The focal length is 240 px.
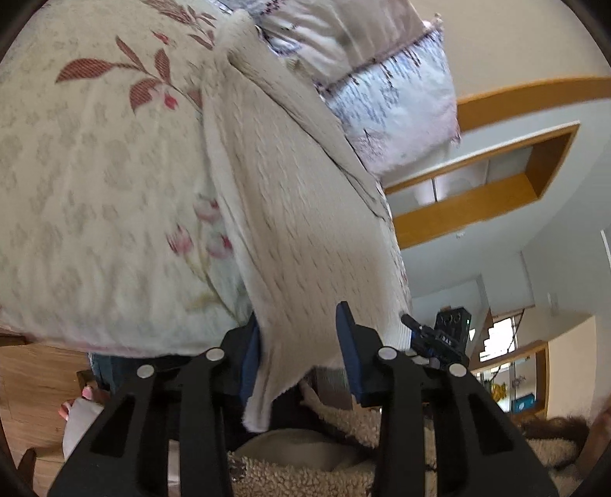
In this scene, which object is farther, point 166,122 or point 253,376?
point 166,122

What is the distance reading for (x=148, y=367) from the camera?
61 millimetres

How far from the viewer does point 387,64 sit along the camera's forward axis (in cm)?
41.9

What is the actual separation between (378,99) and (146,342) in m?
0.624

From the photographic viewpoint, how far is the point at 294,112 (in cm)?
26.9

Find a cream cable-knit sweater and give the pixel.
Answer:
(289, 215)

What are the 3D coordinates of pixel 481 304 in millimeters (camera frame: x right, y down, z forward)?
(3911, 1224, 4162)

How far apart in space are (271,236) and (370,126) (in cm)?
54.1

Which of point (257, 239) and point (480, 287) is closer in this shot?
point (257, 239)

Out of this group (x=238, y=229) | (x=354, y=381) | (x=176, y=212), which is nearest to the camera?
(x=354, y=381)

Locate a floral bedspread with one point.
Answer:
[90,172]

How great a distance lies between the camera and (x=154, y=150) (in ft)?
0.309

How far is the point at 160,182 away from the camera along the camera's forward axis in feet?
0.311

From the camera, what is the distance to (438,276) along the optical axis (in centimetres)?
382.9

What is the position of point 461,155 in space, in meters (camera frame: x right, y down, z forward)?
(0.708, -0.425, 0.858)

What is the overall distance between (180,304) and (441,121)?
788 millimetres

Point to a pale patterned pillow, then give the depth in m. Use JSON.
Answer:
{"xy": [390, 102], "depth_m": 0.493}

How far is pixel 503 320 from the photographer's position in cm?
380.7

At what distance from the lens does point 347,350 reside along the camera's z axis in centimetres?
9.0

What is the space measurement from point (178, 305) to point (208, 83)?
0.156 m
